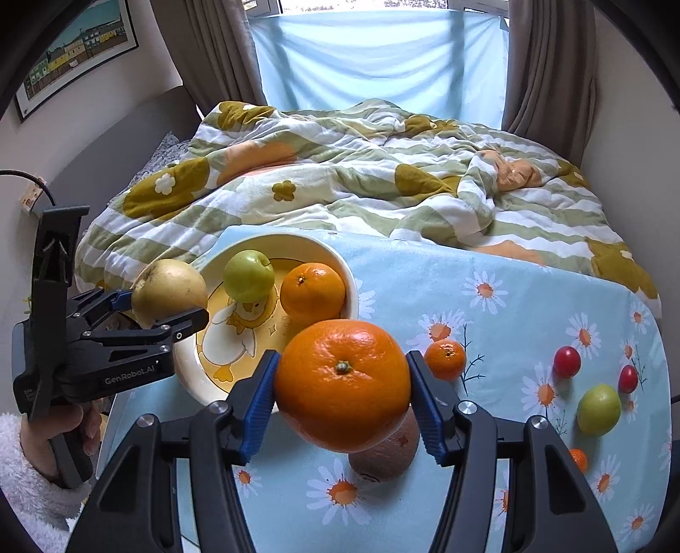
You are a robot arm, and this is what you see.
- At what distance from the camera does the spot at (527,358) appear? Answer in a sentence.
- From the look of it, the spot at (527,358) is 20.5 centimetres from the camera.
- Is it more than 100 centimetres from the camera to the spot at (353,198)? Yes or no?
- no
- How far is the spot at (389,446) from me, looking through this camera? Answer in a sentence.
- The depth at the spot at (389,446) is 15.7 centimetres.
